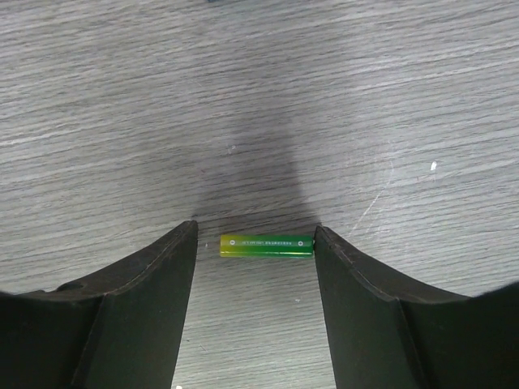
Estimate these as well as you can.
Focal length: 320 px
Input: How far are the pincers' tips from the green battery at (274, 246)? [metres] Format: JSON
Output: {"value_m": 0.01}
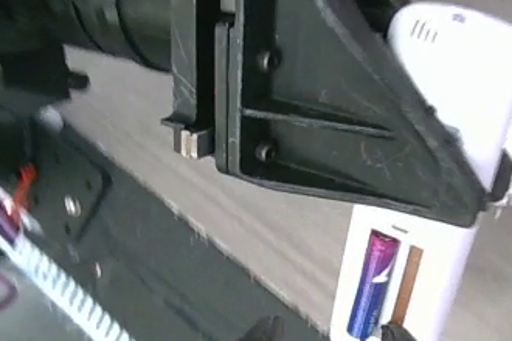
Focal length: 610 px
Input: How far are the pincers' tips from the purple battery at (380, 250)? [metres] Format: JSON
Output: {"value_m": 0.07}
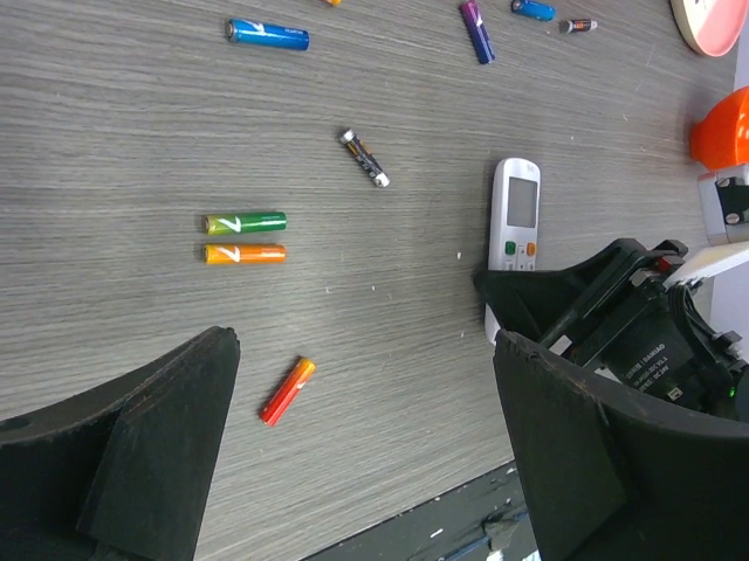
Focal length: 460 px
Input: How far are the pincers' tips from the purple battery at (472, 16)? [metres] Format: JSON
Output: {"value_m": 0.27}
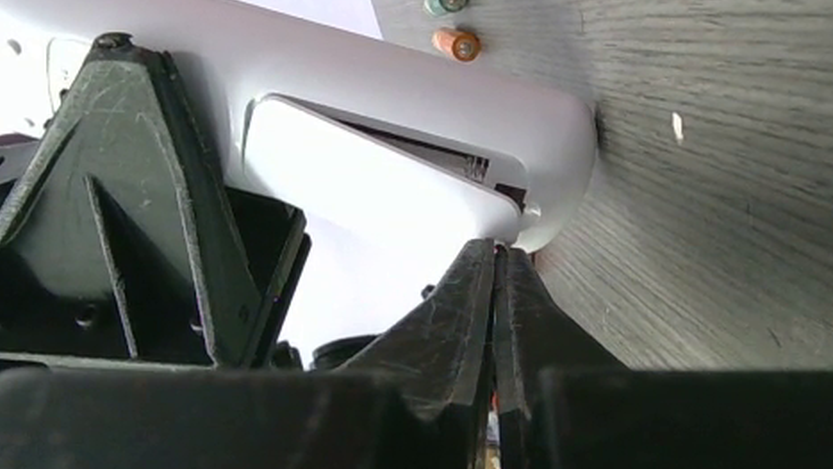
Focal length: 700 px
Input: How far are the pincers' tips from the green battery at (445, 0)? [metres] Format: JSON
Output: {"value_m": 0.13}
